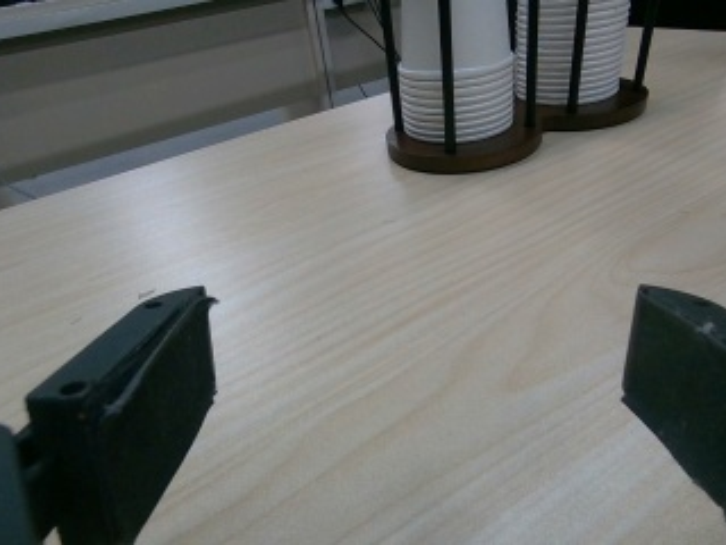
- Tell me how far into the scene the spot at [575, 521] sits, measured from the camera.
- ~12.4 centimeters
- How far does the cup rack near [468, 141] lie from the point of view of this shot?
- ~31.1 centimeters
- Tell me whether the spot at [627, 314] is closer to the camera than the spot at [556, 110]. (yes/no)
- yes
- Give the depth of the spot at [491, 260] relative to the camera.
- ~22.4 centimeters
